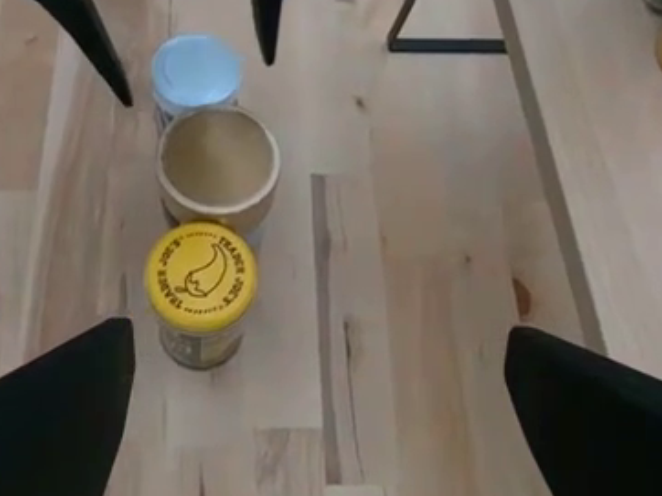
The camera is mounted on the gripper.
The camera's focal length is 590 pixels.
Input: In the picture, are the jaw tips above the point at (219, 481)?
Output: Yes
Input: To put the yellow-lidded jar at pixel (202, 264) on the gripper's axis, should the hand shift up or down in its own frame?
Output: Down
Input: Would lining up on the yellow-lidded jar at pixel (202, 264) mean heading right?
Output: No
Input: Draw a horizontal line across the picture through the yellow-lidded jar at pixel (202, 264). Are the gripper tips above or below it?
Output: Below
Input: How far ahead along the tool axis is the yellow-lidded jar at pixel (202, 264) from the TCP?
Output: 0.143 m
